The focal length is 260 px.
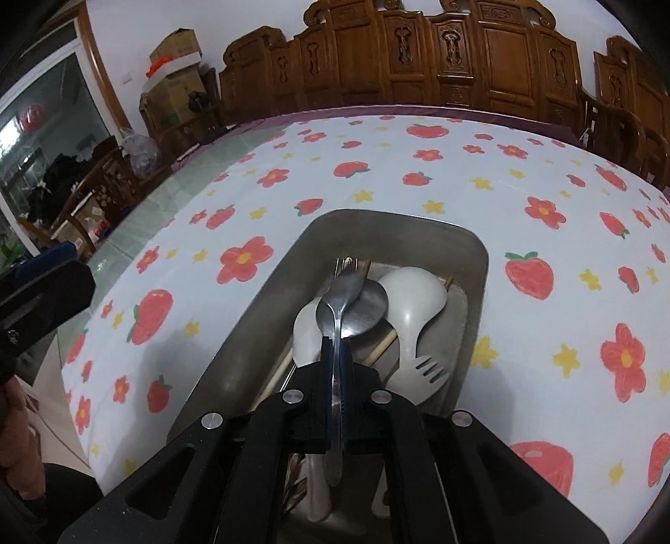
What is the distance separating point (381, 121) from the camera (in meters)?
0.47

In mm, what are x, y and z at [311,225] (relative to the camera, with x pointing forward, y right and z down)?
(180, -15, -40)

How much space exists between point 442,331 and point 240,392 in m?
0.14

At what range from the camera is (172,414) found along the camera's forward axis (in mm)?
164

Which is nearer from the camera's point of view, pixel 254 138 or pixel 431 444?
pixel 431 444

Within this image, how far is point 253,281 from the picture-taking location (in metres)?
0.24

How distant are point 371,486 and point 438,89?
1.25 meters

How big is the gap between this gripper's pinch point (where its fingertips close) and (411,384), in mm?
47

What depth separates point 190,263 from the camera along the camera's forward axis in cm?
28.8

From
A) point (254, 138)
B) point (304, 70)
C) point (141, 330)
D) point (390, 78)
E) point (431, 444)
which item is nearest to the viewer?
point (431, 444)

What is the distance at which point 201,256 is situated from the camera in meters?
0.29

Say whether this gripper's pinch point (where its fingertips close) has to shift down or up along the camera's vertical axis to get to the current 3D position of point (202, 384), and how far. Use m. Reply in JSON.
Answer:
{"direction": "down", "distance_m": 0.019}

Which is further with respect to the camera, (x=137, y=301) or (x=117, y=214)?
(x=117, y=214)

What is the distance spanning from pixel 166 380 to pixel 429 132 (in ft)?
1.71

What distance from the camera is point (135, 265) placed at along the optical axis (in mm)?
342

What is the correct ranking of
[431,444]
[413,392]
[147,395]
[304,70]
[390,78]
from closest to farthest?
[431,444]
[413,392]
[147,395]
[390,78]
[304,70]

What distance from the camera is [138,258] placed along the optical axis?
351 mm

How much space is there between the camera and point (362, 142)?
1.324 ft

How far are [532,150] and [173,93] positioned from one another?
194.8 cm

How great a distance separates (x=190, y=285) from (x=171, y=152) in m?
1.60

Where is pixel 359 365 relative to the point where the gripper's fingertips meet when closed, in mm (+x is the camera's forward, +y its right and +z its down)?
(-28, 9, -3)

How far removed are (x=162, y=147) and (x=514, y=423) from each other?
1.91 metres

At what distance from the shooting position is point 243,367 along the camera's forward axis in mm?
148

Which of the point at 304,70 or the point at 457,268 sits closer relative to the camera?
the point at 457,268

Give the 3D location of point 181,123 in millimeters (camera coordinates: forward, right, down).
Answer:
(1261, -1022, -1067)

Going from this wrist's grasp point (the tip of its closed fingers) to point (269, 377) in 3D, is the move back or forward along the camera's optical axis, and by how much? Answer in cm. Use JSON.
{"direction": "forward", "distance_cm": 4.1}

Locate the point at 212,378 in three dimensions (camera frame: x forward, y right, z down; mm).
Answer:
(126, -68, 54)
